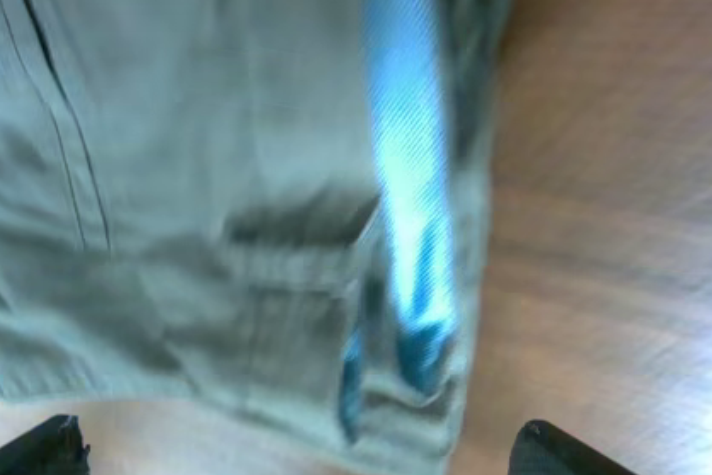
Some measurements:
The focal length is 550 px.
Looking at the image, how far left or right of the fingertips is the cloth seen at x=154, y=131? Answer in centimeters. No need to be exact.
left by 5
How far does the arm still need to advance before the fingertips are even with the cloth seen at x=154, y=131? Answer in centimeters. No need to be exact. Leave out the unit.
12
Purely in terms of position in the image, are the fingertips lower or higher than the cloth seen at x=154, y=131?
lower
